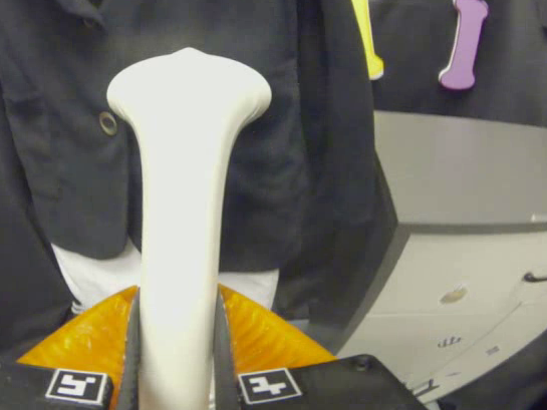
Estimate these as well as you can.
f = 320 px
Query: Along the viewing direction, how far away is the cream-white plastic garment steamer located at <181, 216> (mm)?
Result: 127 mm.
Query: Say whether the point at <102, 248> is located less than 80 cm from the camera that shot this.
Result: Yes.
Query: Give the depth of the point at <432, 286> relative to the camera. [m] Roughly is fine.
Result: 0.33 m.
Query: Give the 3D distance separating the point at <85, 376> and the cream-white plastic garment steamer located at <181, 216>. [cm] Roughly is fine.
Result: 8 cm.
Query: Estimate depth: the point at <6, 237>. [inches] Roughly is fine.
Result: 33 in.
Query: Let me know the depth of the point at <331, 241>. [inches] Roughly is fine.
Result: 16 in.
